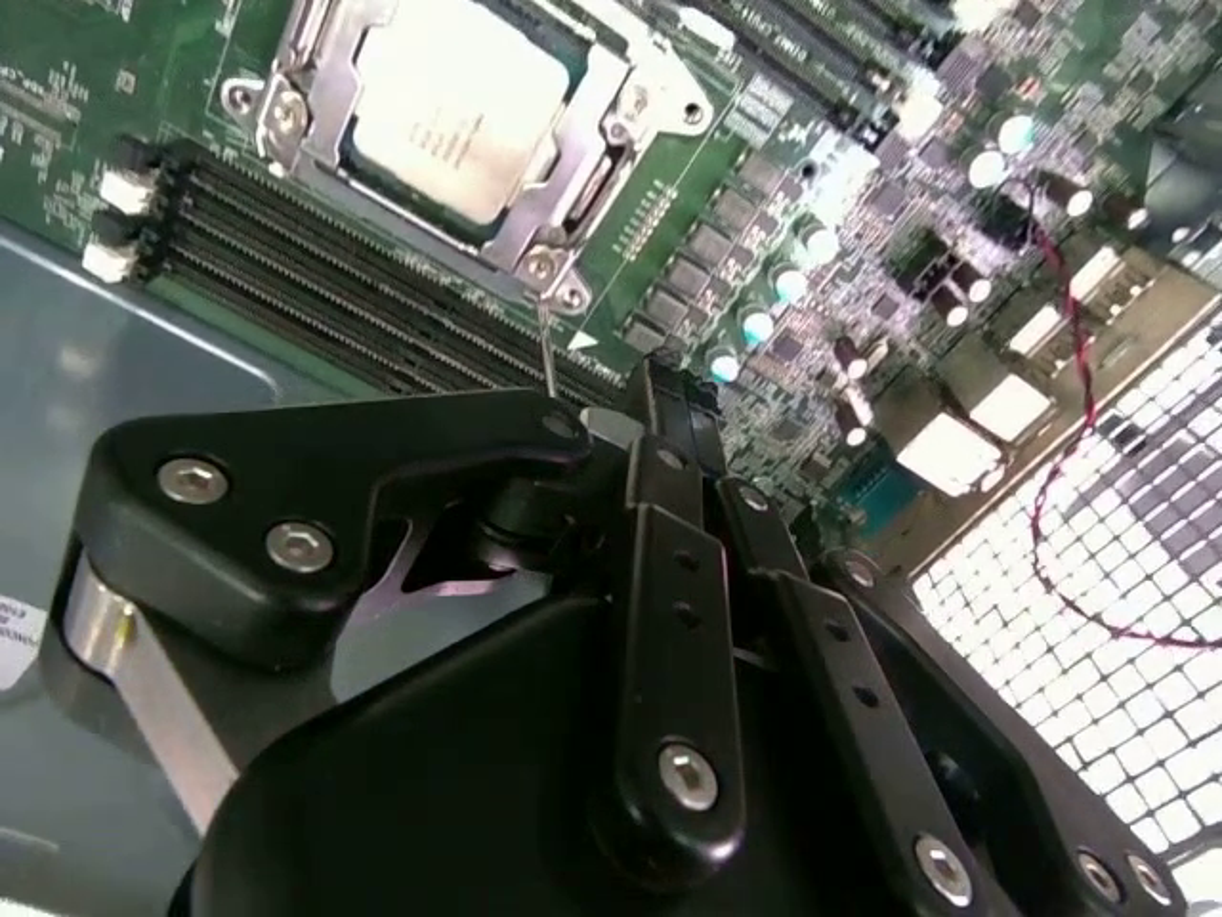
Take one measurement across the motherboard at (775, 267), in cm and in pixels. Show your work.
Real span ≈ 26.5 cm
Opposite edges: (86, 267), (1156, 267)
Span in the image = 1156 - 86 = 1070 px
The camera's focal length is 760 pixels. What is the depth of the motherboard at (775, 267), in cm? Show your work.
Distance from the camera = focal length · real span / span in the image = 760 · 26.5 / 1070 = 18.8 cm
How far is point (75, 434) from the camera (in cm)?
16.7
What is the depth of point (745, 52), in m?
0.173
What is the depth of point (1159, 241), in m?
0.183
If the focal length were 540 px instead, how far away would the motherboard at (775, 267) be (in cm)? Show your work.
Distance from the camera = focal length · real span / span in the image = 540 · 26.5 / 1070 = 13.4 cm
